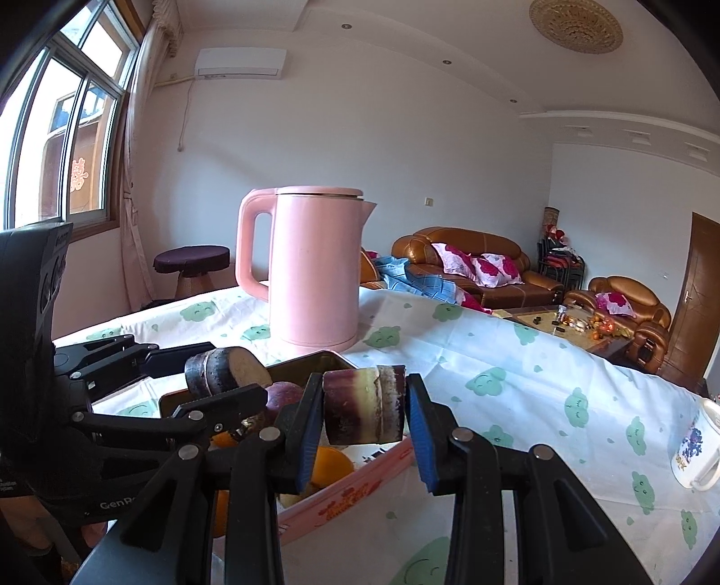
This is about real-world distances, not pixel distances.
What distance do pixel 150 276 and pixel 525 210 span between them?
15.268 feet

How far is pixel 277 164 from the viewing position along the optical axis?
81.81 inches

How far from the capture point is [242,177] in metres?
1.99

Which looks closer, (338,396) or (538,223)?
(338,396)

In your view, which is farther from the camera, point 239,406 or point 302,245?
point 302,245

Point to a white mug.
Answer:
[698, 450]

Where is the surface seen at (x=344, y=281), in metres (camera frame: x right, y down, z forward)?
(-0.025, -0.039, 0.371)

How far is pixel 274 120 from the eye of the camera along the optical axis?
190.5 cm

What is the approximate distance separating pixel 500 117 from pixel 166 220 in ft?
13.39

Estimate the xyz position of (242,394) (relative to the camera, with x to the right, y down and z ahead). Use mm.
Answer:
(-63, 44, 129)

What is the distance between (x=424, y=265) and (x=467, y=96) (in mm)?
2335

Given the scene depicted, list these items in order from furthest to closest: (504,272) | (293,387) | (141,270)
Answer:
(504,272), (141,270), (293,387)

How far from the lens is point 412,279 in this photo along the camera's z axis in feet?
4.90

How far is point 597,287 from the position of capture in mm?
2654

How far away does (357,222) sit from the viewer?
0.36 m

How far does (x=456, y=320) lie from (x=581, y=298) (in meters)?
3.17

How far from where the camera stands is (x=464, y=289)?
6.879 ft

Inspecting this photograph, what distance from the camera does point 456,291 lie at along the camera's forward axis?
1.58 meters
